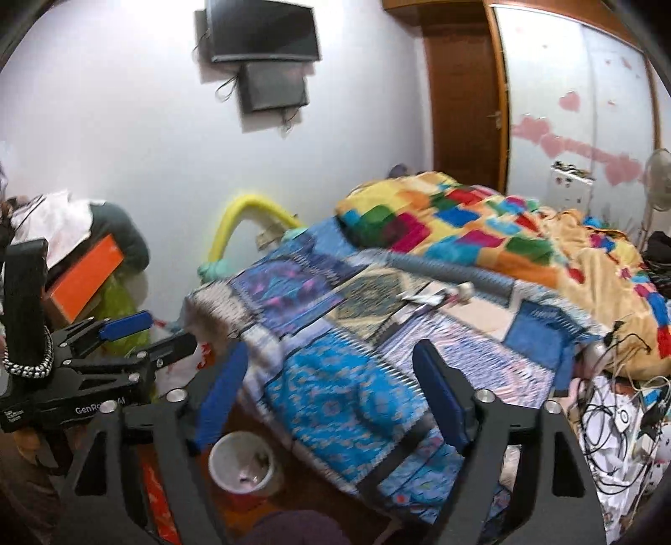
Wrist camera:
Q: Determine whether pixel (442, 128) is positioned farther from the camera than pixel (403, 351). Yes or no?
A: Yes
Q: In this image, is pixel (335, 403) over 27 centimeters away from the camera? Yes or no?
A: Yes
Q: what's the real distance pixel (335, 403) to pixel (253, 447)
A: Between pixel (335, 403) and pixel (253, 447), the distance is 42.9 centimeters.
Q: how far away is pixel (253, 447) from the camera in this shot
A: In camera coordinates, pixel (253, 447) has a depth of 61.6 centimeters.
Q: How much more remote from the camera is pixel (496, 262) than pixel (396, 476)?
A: The additional distance from the camera to pixel (496, 262), beyond pixel (396, 476), is 24.6 centimeters.
